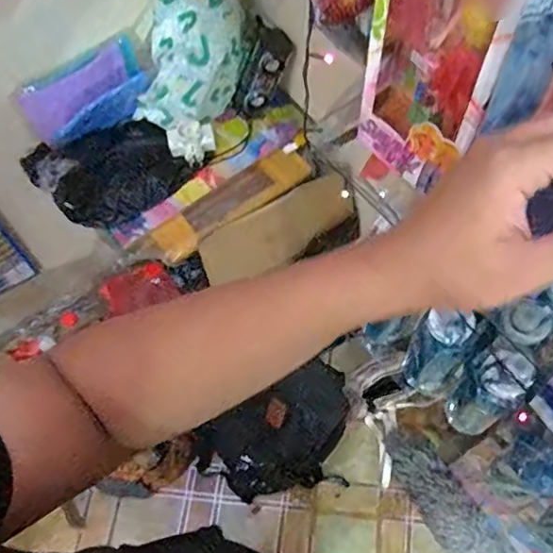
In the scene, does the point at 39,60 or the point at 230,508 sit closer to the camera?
the point at 39,60

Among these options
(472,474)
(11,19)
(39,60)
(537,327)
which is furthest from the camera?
(472,474)

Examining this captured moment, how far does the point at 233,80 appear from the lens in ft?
3.775

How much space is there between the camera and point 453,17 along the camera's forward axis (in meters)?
0.513

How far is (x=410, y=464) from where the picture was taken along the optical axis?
1.377 m

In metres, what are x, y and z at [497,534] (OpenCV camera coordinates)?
(0.526, 0.614, 1.261)

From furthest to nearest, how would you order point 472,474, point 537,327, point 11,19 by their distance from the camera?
1. point 472,474
2. point 11,19
3. point 537,327

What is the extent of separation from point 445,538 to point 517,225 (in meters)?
1.262

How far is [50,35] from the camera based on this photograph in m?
1.122

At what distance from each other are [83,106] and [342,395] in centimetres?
85.3

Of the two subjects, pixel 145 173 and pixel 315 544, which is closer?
pixel 145 173

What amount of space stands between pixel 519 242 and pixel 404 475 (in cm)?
124.9

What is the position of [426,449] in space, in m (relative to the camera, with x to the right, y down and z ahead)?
(0.377, 0.438, 1.370)

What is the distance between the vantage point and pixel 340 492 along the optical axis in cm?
140.4

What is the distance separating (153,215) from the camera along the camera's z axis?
3.881 feet

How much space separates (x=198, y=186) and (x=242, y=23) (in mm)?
311

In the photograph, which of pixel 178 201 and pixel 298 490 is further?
pixel 298 490

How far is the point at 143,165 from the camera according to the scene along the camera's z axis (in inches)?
47.34

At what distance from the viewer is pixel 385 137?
2.137 ft

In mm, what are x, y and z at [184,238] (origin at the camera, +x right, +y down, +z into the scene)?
(-180, -72, 1155)

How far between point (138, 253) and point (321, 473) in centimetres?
72.6

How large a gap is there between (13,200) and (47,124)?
35.6 cm

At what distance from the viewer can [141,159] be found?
1205 mm
